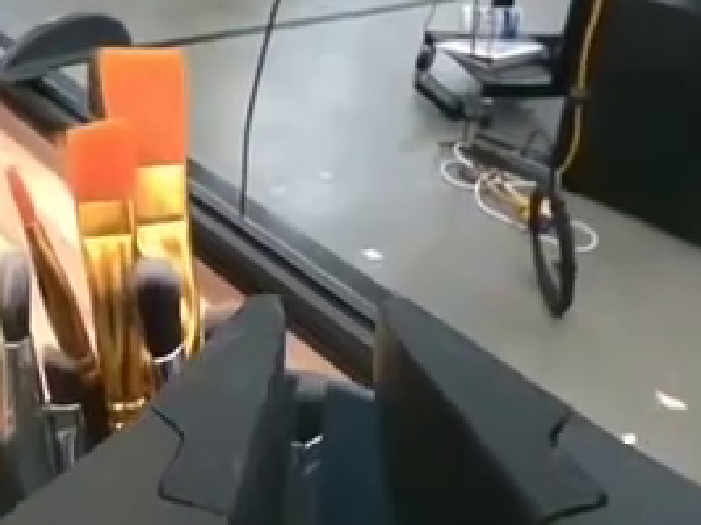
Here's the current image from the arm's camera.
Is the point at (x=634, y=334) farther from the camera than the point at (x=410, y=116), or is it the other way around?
The more distant is the point at (x=410, y=116).
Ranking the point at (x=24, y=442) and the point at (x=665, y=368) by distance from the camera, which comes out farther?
The point at (x=665, y=368) is the farther one.
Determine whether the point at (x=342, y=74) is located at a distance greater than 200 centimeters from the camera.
yes
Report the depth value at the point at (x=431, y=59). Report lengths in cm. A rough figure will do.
Estimated at 312 centimeters.
